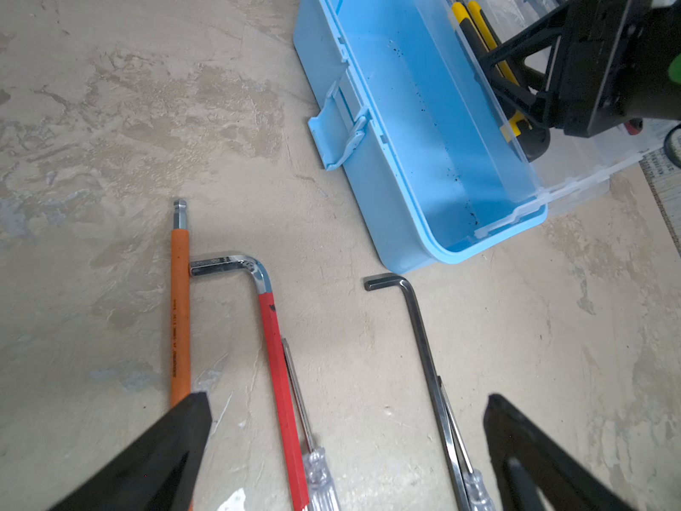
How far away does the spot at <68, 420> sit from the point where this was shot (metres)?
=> That's 0.159 metres.
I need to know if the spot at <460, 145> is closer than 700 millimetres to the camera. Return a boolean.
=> true
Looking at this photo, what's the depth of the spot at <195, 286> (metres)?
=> Close to 0.198 metres.
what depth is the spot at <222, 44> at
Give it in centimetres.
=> Estimated at 25.9 centimetres.
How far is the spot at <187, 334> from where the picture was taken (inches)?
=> Roughly 7.1 inches from the viewpoint.
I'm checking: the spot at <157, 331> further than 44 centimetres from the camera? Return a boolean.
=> false
